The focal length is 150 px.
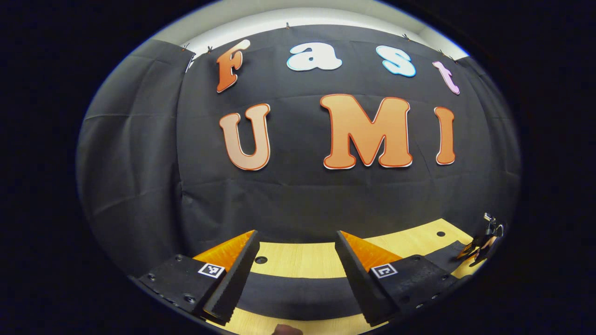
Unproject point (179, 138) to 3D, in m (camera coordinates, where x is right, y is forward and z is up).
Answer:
(-0.676, 0.648, 0.207)

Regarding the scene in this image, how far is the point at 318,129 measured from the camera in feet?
1.829

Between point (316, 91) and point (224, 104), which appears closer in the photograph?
point (316, 91)

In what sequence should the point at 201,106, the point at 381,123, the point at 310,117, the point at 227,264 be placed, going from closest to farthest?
the point at 227,264
the point at 381,123
the point at 310,117
the point at 201,106

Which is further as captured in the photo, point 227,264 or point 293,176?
point 293,176

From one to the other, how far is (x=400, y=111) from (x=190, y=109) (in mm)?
1071

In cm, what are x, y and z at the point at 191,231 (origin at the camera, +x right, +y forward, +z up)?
(-62.6, 64.6, -41.0)

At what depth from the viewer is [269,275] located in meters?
0.430

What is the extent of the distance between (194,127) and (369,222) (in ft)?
3.416

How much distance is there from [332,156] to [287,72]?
0.483 m

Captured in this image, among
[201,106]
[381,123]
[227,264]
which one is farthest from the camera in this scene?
[201,106]

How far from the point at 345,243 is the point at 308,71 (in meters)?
0.693

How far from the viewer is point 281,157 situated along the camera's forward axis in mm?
625

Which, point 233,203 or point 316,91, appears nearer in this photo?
point 316,91

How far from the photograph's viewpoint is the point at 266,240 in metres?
0.728

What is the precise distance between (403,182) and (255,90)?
803 millimetres

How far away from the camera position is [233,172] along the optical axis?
72.7 cm

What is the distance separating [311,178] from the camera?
1.971 feet

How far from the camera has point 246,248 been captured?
0.106 meters

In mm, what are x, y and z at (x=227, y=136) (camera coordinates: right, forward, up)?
(-361, 695, 202)

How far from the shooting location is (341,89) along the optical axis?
0.495 metres

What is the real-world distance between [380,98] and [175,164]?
1.056 m
